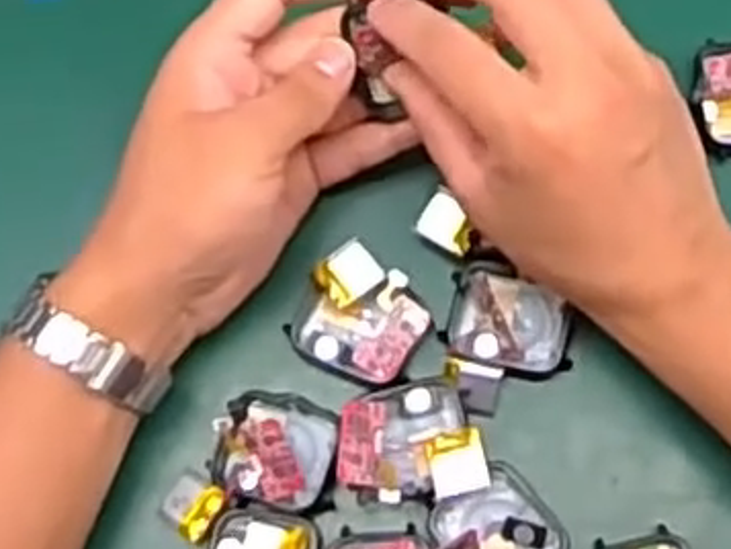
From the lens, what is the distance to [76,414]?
0.427 m

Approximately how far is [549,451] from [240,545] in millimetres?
113

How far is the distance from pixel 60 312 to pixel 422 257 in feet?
0.428

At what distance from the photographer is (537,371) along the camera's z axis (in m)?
0.465

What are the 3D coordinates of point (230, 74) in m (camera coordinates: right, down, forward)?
(-0.045, -0.068, 0.448)

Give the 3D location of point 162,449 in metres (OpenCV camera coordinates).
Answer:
(-0.071, 0.062, 0.470)

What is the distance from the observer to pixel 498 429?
46.9 centimetres

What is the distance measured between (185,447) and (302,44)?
0.485 feet

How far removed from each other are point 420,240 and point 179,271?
9.6 cm

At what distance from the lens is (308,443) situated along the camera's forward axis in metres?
0.465

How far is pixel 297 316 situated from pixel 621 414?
0.402 ft

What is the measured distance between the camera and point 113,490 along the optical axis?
0.464 meters

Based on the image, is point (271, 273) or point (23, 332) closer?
point (23, 332)

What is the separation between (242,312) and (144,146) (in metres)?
0.075

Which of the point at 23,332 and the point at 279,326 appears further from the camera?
the point at 279,326

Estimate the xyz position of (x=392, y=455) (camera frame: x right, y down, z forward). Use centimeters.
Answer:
(1.0, 6.4, 46.3)

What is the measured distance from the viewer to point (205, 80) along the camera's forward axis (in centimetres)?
44.1

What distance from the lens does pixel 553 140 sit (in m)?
0.387

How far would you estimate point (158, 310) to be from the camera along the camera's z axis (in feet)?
1.429

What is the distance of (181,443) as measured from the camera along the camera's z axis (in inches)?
18.58
